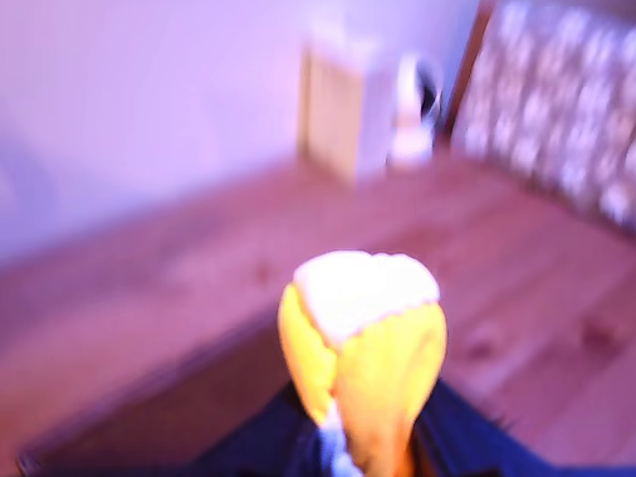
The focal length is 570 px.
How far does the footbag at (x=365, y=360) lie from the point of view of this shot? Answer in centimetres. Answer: 8.9 centimeters
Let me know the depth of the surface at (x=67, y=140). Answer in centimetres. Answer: 50.9 centimeters
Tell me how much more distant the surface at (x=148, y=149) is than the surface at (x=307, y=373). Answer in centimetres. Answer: 47.1 centimeters
